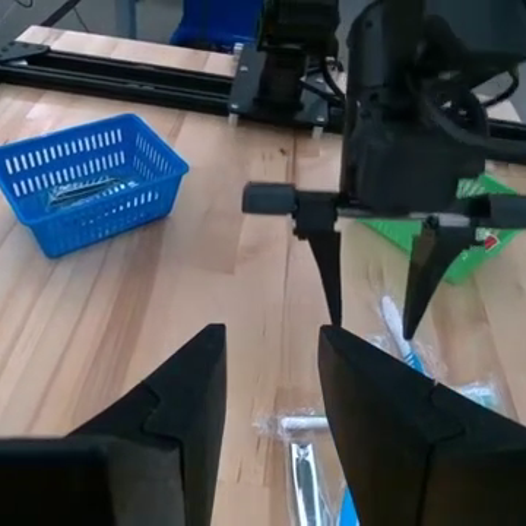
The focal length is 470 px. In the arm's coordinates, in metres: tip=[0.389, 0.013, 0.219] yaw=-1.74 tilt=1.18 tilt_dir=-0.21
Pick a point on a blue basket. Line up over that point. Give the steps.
Blue basket: pixel (100, 151)
Going straight down, the gripper lands: below the image
Offset right in the image ≈ -0.130 m
Offset up in the image ≈ 0.366 m
Image right, in the arm's axes = (cos(yaw), sin(yaw)) = (cos(-1.74), sin(-1.74)) = (-0.168, -0.986)
Image up, in the arm's axes = (-sin(yaw), cos(yaw)) = (0.986, -0.168)
Move = offset right × image right + offset up × image up = -0.130 × (-0.168, -0.986) + 0.366 × (0.986, -0.168) = (0.383, 0.067) m
Target = tip + move = (0.389, 0.013) + (0.383, 0.067) = (0.772, 0.080) m
Distance to move = √(0.383² + 0.067²) = 0.389 m
Lined up before the move (within 0.02 m)? 0.389 ≥ 0.02, so no
